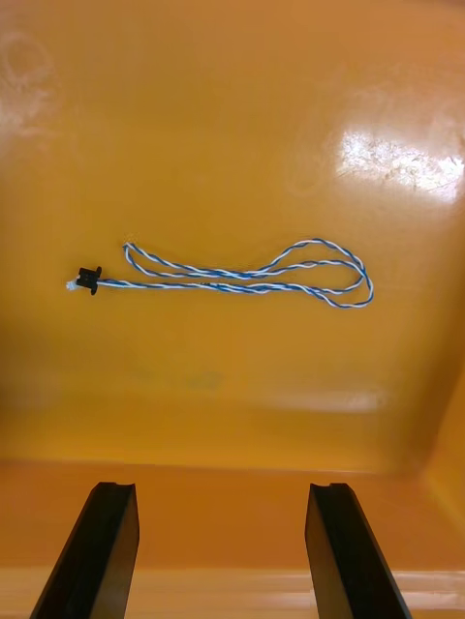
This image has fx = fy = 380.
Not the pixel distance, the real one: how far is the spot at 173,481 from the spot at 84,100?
214 mm
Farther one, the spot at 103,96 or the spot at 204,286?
the spot at 204,286
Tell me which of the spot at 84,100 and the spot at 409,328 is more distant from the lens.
the spot at 409,328
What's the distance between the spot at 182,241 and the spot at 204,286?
26 mm
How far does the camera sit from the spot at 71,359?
212 mm
